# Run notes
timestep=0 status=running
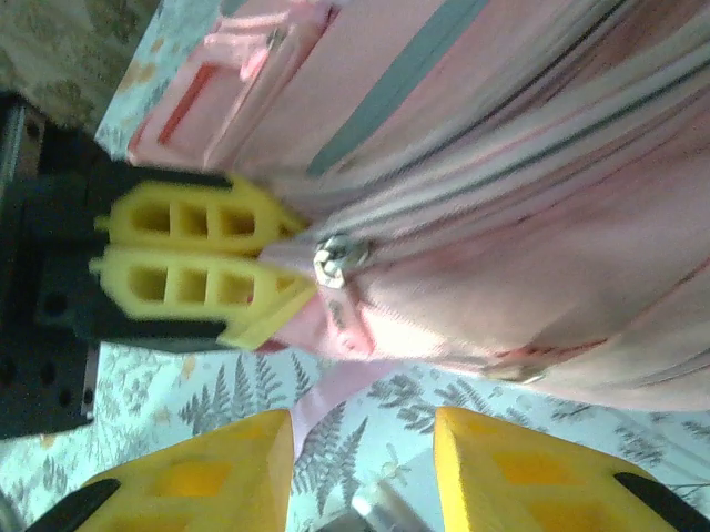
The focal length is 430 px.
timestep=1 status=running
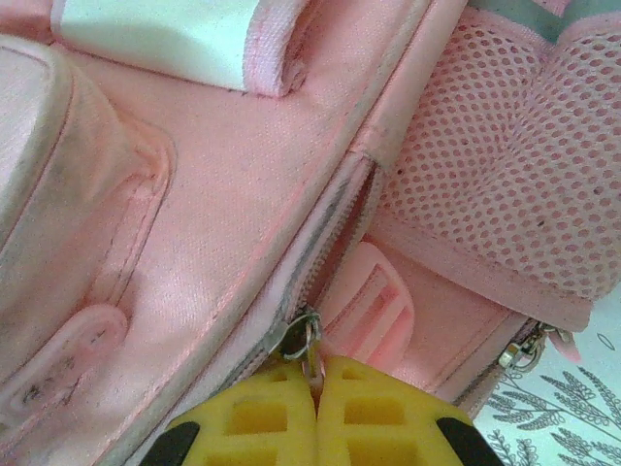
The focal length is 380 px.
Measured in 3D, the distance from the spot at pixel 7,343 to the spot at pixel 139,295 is 1.0 inches.
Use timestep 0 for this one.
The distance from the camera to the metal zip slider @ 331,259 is 4.3 inches.
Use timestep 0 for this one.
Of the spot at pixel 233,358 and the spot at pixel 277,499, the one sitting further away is the spot at pixel 233,358.
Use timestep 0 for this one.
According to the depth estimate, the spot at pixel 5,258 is 4.3 inches from the camera.
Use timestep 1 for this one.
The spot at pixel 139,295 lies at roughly 3.4 inches from the camera.
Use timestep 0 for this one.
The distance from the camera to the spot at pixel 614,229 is 3.5 inches.
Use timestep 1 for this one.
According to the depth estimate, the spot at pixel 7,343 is 3.0 inches from the camera.
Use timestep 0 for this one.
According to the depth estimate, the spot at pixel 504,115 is 3.9 inches from the camera.
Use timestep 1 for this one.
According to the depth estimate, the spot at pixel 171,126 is 3.8 inches from the camera.
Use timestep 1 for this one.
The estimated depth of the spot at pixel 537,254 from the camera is 3.5 inches.
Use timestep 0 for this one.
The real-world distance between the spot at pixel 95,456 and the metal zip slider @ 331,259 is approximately 14.4 inches.
